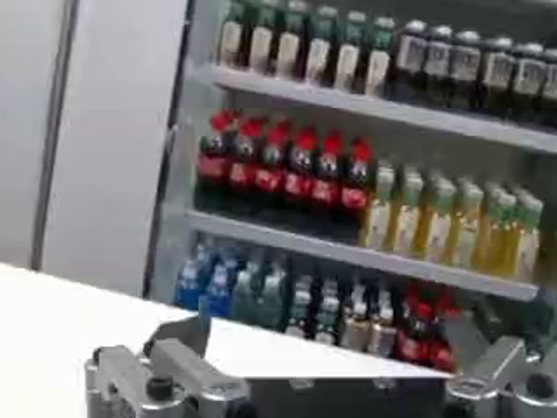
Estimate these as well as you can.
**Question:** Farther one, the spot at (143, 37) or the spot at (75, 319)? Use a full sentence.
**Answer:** Of the spot at (143, 37) and the spot at (75, 319), the more distant from the viewpoint is the spot at (143, 37).

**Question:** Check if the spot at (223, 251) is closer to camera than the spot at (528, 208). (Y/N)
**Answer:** N.

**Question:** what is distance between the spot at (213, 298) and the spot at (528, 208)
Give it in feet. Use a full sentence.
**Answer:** The real-world distance between the spot at (213, 298) and the spot at (528, 208) is approximately 2.6 feet.

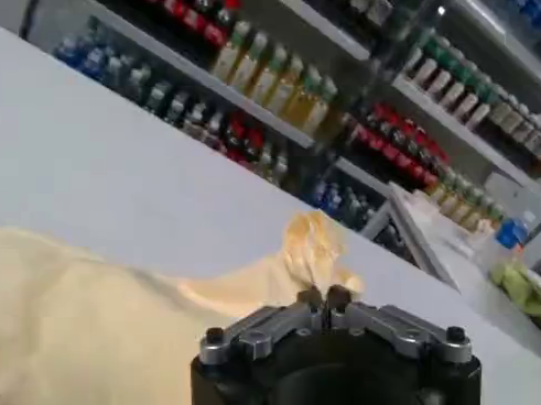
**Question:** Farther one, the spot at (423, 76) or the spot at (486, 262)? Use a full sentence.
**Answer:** Of the spot at (423, 76) and the spot at (486, 262), the more distant from the viewpoint is the spot at (423, 76).

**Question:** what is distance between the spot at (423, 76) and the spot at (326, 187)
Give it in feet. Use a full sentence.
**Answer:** The real-world distance between the spot at (423, 76) and the spot at (326, 187) is approximately 1.9 feet.

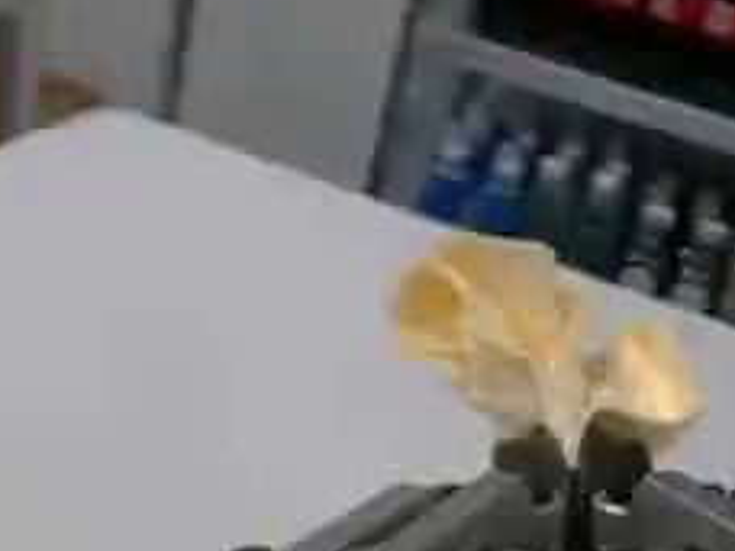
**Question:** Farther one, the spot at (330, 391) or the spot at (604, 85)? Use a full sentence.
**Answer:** Of the spot at (330, 391) and the spot at (604, 85), the more distant from the viewpoint is the spot at (604, 85).

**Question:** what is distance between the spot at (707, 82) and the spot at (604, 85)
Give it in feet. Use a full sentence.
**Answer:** The real-world distance between the spot at (707, 82) and the spot at (604, 85) is approximately 0.5 feet.

